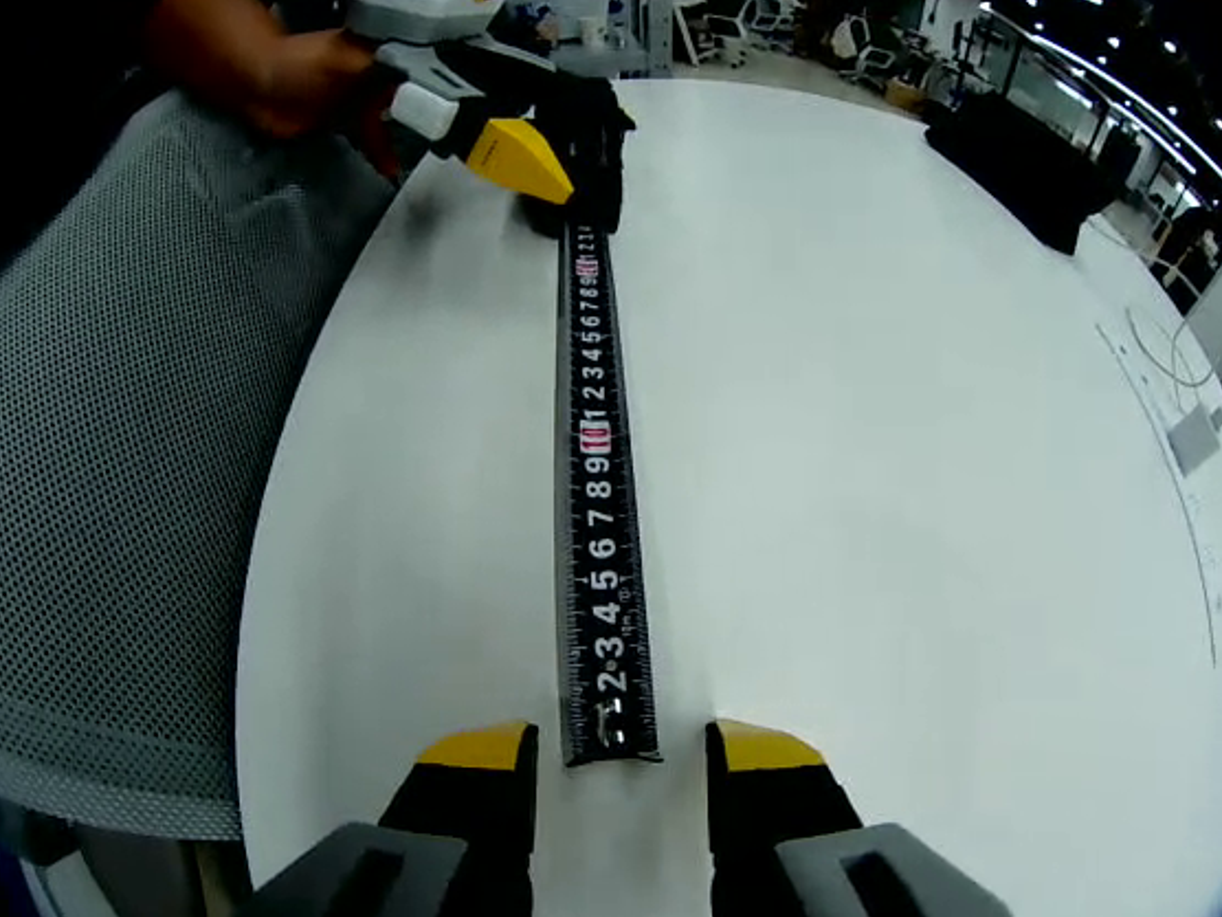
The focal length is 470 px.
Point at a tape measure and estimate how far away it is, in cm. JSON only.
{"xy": [605, 660], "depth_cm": 12.3}
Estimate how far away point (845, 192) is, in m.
0.252
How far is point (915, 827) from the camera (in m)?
0.104
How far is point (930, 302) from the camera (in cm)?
20.1
